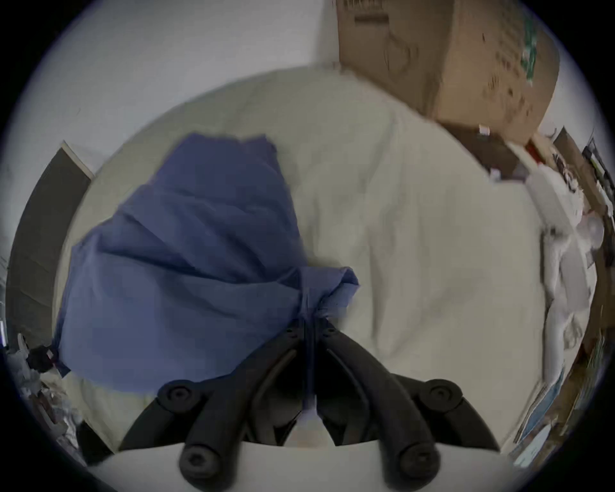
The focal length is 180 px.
From where this photo was taken, how far away is the spot at pixel (306, 182)?
A) 272 millimeters
B) 164 millimeters
C) 60 millimeters
D) 99 millimeters

B) 164 millimeters

depth from camera for the spot at pixel (420, 311)
A) 222 millimeters
B) 110 millimeters
C) 450 millimeters
D) 54 millimeters

B) 110 millimeters

I'd like the distance from the camera to the spot at pixel (306, 182).
A) 164 millimeters
B) 89 millimeters
C) 304 millimeters
D) 48 millimeters

A) 164 millimeters

What is the distance between the spot at pixel (251, 185) and the spot at pixel (306, 182), measured point to point?
A) 114 millimeters
B) 53 millimeters

B) 53 millimeters

Given the spot at pixel (350, 121) and the spot at pixel (347, 204), return the one closer to the camera.
A) the spot at pixel (350, 121)
B) the spot at pixel (347, 204)

B) the spot at pixel (347, 204)

What's the distance between the spot at pixel (453, 150) and the spot at pixel (420, 311)?
A) 606 millimeters
B) 380 millimeters
C) 238 millimeters

C) 238 millimeters

Along the viewing direction, how far away is the spot at pixel (251, 185)?
A) 164 millimeters
B) 91 millimeters

A) 164 millimeters

What depth does the camera see the spot at pixel (453, 150) at?
A) 106 millimeters
B) 183 millimeters

B) 183 millimeters

